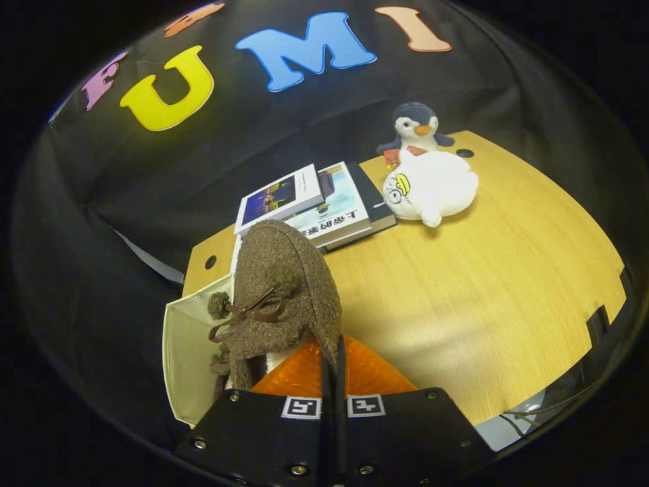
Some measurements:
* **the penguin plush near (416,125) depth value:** 37 cm.
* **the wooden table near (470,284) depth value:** 31 cm.
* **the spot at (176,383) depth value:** 24 cm.
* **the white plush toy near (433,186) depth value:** 36 cm.
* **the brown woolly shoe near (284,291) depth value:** 14 cm.
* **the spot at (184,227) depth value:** 77 cm.
